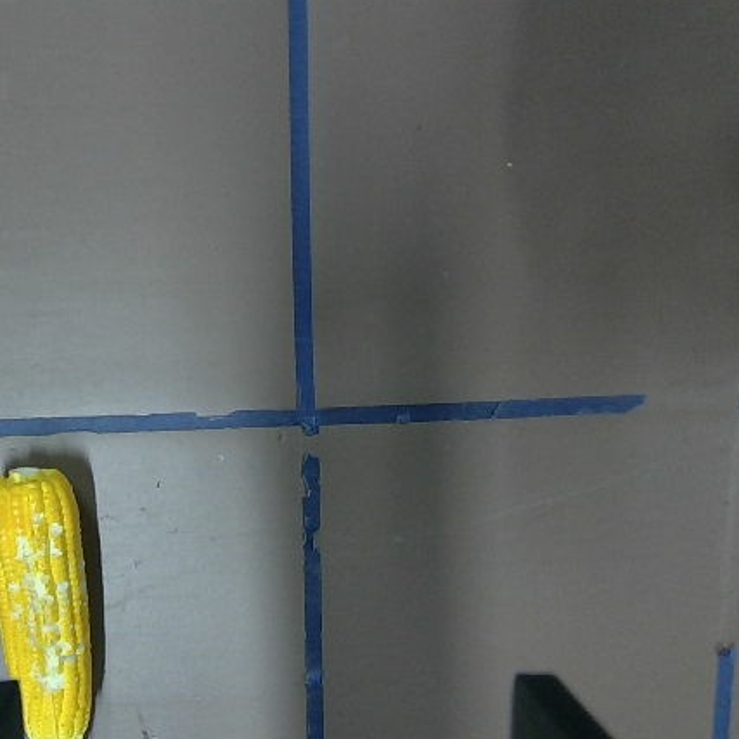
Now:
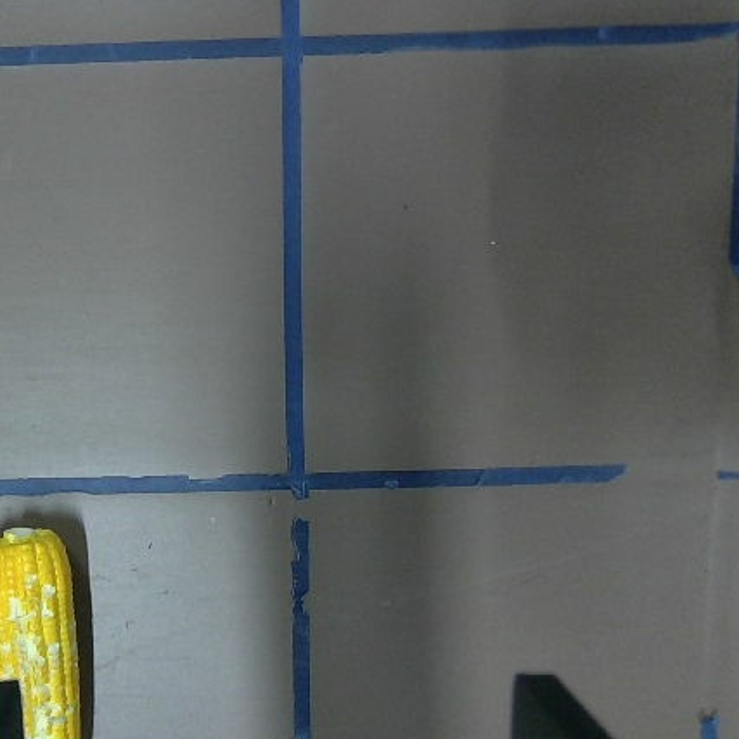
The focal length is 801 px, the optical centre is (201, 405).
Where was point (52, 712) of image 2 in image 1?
[63, 651]
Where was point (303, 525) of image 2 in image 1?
[314, 461]
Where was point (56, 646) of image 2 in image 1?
[65, 585]
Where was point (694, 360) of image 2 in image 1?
[718, 286]
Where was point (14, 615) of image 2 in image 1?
[22, 554]
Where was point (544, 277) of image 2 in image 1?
[562, 201]
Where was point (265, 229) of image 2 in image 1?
[272, 155]
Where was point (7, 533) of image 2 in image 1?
[13, 473]
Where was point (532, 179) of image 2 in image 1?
[550, 96]
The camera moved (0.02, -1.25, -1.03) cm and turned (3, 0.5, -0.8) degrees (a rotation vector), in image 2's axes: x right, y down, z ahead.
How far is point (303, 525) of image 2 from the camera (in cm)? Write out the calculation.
Match in image 1: (314, 461)
Lens distortion: small
Without the rotation = (314, 461) rotated by (-3, -0.5, 0.8) degrees = (306, 505)
Shift in y = 505 - 525 = -20 px
Pixels from centre = 505 - 405 = 100 px
Depth = (focal length * move down - pixels from centre * move ahead) / shift = (801 * (-1.25) - 100 * (-1.03)) / (-20) = (-1001.25 - (-103)) / (-20) = -898.25 / (-20) = 44.9 cm
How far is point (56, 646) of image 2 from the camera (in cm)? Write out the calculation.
Match in image 1: (65, 585)
Lens distortion: small
Without the rotation = (65, 585) rotated by (-3, -0.5, 0.8) degrees = (53, 628)
Shift in y = 628 - 646 = -18 px
Pixels from centre = 628 - 405 = 223 px
Depth = (focal length * move down - pixels from centre * move ahead) / shift = (801 * (-1.25) - 223 * (-1.03)) / (-18) = (-1001.25 - (-229.69)) / (-18) = -771.56 / (-18) = 42.9 cm
